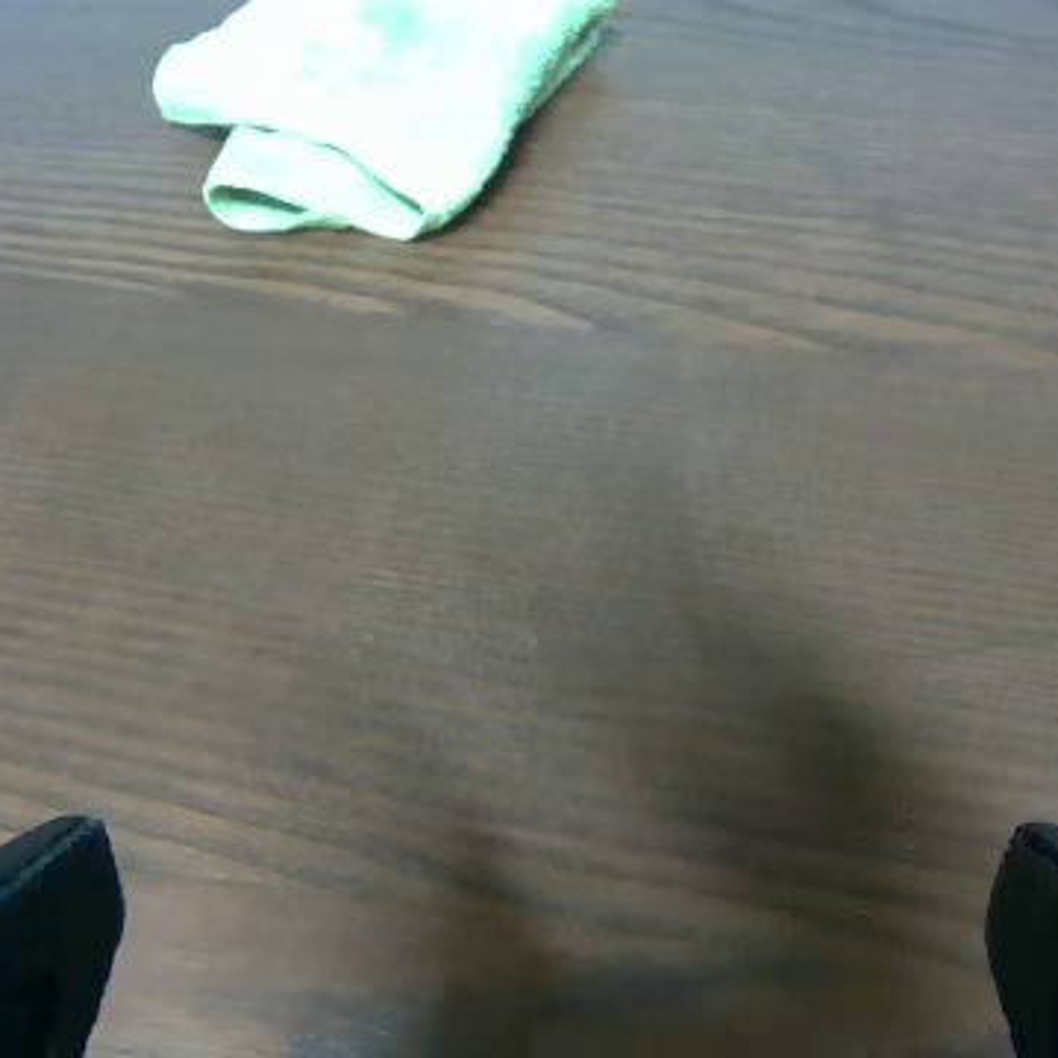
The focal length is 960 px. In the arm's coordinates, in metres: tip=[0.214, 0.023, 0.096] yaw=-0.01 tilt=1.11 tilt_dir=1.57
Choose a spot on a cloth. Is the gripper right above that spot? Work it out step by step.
Cloth: at (371, 92)
Going straight down, the gripper lands at: (541, 1056)
Error right in the picture ≈ -0.062 m
Error up in the picture ≈ 0.292 m
Picture right, in the arm's axes = (cos(yaw), sin(yaw)) = (cos(-0.01), sin(-0.01)) = (1.000, -0.010)
Picture up, in the arm's axes = (-sin(yaw), cos(yaw)) = (0.010, 1.000)
Move = error right × picture right + error up × picture up = -0.062 × (1.000, -0.010) + 0.292 × (0.010, 1.000) = (-0.059, 0.293) m
Goal = tip + move = (0.214, 0.023) + (-0.059, 0.293) = (0.155, 0.316) m
Length of the move = √((-0.059)² + 0.293²) = 0.299 m
Lined up (within 0.02 m)? 0.299 ≥ 0.02, so no
